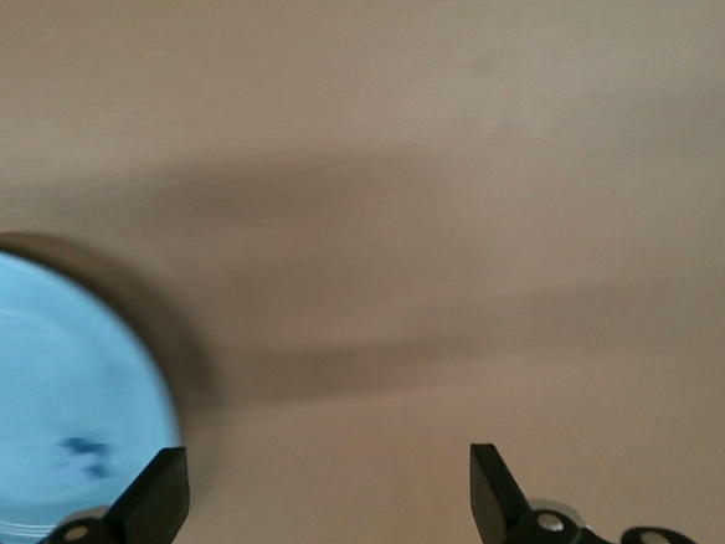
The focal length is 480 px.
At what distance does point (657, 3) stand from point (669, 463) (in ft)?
0.764

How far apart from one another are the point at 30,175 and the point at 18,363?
0.325 feet

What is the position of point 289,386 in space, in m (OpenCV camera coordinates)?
(-0.039, 0.061, 0.256)

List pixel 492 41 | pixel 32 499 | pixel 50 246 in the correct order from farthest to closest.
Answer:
pixel 32 499, pixel 50 246, pixel 492 41

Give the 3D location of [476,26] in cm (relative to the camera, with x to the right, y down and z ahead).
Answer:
(4.9, -10.7, 20.9)

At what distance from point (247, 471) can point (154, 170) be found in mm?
170

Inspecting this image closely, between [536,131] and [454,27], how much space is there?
2.30 inches

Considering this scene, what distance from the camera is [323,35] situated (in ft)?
0.693

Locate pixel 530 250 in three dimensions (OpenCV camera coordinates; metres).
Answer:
(0.082, -0.011, 0.234)

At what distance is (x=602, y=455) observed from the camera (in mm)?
263

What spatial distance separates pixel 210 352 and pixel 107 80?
139 millimetres

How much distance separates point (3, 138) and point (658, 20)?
30.2cm

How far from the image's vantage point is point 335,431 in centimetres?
26.2

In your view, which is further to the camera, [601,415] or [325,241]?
[601,415]

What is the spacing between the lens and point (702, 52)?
0.689ft

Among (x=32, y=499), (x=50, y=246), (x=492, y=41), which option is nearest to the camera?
(x=492, y=41)

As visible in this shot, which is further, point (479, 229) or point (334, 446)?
point (334, 446)

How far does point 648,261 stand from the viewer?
234 mm

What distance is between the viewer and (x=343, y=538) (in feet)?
0.923

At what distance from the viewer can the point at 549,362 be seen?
249 millimetres

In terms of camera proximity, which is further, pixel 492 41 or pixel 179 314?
pixel 179 314

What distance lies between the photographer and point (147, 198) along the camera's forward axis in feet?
0.758

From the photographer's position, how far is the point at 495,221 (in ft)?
0.758
